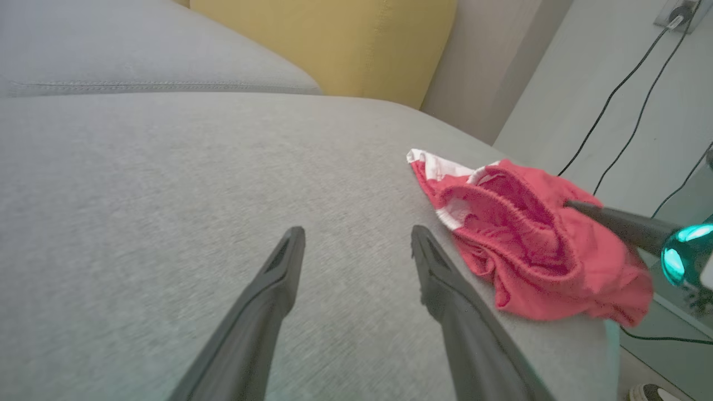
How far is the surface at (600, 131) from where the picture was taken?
28.9 inches
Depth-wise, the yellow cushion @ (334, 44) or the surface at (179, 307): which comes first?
the surface at (179, 307)
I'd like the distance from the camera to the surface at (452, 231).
7.5 inches
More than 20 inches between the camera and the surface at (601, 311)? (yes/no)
no
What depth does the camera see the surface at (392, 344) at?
5.0 inches
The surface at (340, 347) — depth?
4.6 inches
